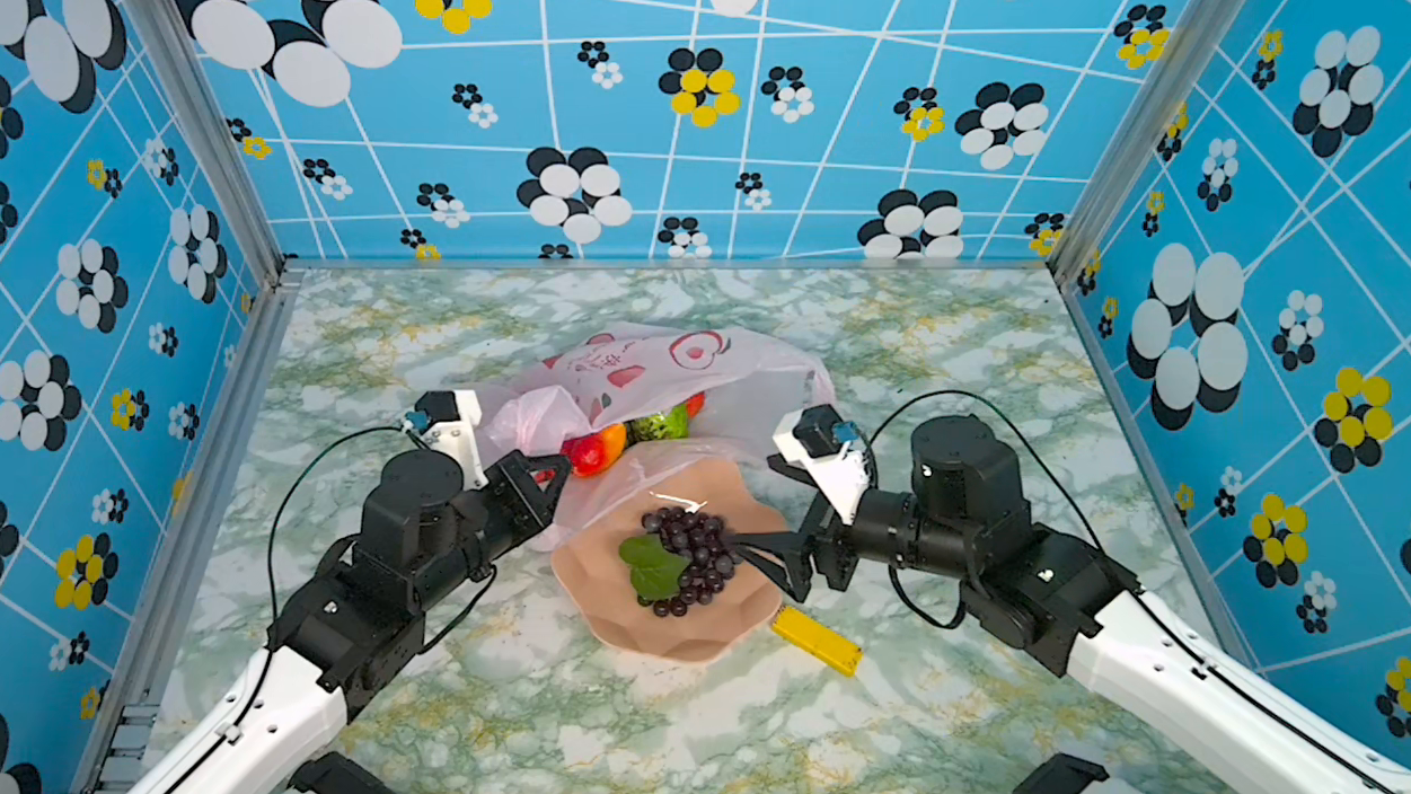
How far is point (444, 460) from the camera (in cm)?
59.5
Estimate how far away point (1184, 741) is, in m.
0.493
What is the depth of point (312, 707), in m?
0.510
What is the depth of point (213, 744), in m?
0.483
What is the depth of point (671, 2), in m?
0.966
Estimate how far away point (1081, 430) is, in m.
1.045
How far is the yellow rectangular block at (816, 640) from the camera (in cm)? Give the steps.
True size: about 10.0 cm
Endpoints: (771, 617), (860, 662)
Size in pixels = sqrt((860 - 771)^2 + (662 - 617)^2) = 100 px
Focal length: about 830 px
Distance from the camera = focal length * true size / size in pixels = 830 * 10.0 / 100 = 83.0 cm
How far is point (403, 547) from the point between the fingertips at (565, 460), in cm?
23.0
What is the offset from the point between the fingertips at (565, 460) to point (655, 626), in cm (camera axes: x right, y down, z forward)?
8.8, 18.9, 10.6
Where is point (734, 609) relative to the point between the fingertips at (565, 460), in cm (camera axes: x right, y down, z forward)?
17.1, 17.3, 11.2
